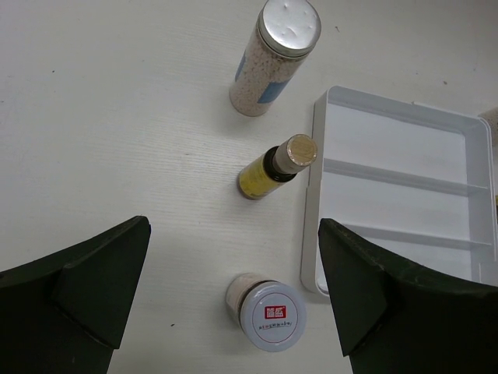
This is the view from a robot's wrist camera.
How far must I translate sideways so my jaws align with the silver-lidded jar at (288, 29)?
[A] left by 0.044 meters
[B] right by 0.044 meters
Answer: B
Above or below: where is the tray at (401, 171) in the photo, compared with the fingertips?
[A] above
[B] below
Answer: A
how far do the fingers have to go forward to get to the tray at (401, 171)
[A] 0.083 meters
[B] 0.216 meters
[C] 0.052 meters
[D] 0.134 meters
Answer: B
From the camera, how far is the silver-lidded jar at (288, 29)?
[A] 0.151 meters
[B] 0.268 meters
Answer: B
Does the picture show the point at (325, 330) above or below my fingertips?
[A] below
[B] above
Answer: A
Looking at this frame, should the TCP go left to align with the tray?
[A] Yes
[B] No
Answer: B
